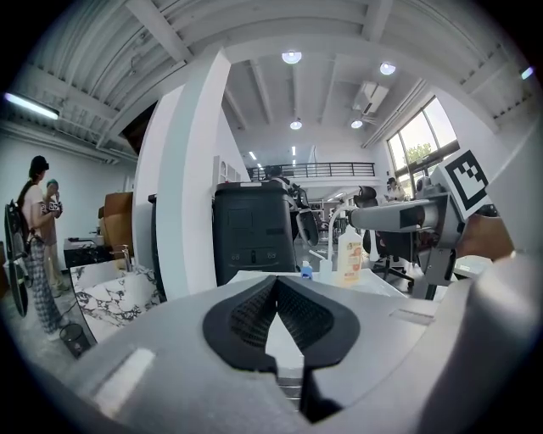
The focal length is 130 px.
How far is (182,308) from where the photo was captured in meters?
0.052

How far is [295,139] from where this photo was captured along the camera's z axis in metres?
5.506

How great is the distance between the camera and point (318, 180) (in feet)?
18.531

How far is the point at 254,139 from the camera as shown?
5.652 m

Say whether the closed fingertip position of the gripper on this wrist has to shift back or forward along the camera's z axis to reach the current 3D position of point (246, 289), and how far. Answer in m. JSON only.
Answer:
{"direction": "back", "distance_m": 0.030}

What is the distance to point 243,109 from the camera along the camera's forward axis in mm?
4468

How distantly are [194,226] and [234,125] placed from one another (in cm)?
639.1

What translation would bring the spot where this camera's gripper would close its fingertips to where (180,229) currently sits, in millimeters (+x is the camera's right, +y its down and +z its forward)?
(-432, 15, 396)

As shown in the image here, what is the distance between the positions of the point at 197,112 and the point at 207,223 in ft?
2.103

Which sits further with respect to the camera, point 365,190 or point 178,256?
point 365,190

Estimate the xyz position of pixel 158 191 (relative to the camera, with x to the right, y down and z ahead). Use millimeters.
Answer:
(-604, -117, 533)

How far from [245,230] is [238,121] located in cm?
621.3

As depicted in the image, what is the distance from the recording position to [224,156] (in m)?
2.482

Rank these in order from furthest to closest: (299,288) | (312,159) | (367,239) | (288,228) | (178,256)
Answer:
(312,159)
(367,239)
(288,228)
(178,256)
(299,288)

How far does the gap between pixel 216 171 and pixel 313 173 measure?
5.192 metres

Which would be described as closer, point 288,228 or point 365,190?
point 288,228

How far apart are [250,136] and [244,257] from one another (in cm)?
638.6

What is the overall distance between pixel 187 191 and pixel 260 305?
63.1 cm

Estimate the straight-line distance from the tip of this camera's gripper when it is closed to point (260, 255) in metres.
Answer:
0.725

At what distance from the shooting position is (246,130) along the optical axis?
18.275ft

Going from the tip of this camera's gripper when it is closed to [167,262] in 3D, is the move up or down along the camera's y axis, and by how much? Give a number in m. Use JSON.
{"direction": "down", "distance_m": 0.188}

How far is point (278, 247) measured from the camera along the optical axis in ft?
2.697

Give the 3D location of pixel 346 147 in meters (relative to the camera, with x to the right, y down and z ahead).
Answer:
(3.594, -3.291, 5.427)

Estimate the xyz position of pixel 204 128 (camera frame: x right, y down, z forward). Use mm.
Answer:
(-409, -513, 626)

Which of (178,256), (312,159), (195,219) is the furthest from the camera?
(312,159)

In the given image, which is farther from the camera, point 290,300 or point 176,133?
point 176,133

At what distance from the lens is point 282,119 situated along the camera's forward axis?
5246 mm
